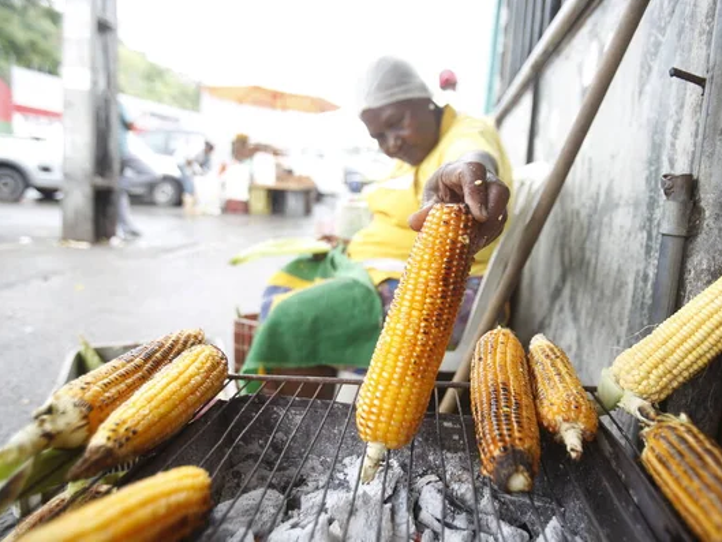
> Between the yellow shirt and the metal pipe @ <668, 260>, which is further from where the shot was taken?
the yellow shirt
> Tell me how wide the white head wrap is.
0.18 metres
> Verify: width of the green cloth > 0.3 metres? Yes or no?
yes
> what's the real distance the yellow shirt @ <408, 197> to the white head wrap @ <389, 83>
0.33 metres
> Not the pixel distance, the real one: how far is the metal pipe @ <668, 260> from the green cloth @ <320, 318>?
0.90 metres
